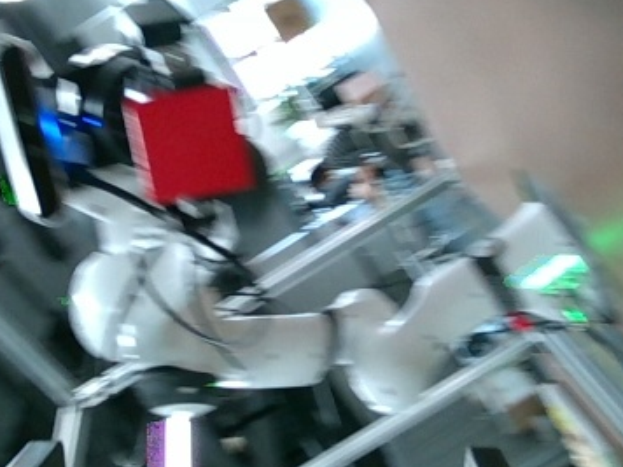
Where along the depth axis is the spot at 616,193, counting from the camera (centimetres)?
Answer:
74.4cm
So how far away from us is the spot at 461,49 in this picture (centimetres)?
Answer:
98.6cm
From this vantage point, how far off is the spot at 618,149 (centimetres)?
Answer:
67.2cm
